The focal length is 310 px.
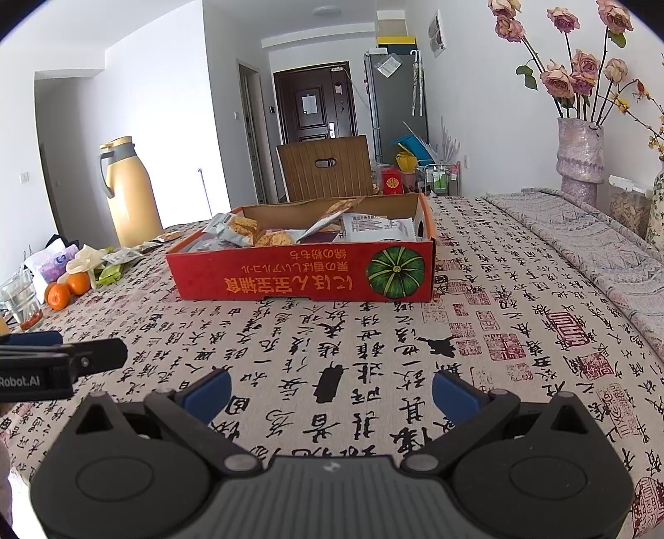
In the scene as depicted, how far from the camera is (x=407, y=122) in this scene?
2.60 metres

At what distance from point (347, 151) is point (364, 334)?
3.768ft

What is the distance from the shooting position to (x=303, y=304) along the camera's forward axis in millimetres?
339

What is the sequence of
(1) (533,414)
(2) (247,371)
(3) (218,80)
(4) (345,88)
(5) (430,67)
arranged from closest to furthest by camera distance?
1. (1) (533,414)
2. (2) (247,371)
3. (5) (430,67)
4. (3) (218,80)
5. (4) (345,88)

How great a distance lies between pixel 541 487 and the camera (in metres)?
0.04

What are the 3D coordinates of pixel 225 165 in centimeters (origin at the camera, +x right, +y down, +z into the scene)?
(-102.8, -128.5, 262.7)

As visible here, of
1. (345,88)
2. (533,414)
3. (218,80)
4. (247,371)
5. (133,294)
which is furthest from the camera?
(345,88)

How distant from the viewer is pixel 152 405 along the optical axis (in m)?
0.07

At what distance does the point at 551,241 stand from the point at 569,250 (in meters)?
0.05

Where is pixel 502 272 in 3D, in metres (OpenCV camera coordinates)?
(0.215, -0.035, 0.350)

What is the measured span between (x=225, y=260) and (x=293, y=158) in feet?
3.32

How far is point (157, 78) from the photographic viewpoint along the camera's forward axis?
2.04 metres

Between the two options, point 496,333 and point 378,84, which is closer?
point 496,333

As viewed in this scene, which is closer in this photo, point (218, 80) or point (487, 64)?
point (487, 64)

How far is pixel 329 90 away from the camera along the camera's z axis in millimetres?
3832

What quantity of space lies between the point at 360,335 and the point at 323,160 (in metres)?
1.12

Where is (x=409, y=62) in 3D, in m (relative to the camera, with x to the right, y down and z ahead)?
(0.736, -2.287, 2.257)

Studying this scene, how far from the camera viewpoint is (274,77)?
3.75 meters

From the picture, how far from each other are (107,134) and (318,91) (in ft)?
9.88

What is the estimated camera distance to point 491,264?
37.1 centimetres

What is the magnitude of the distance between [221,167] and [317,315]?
9.021 feet

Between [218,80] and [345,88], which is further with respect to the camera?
[345,88]

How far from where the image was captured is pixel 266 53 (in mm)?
3491
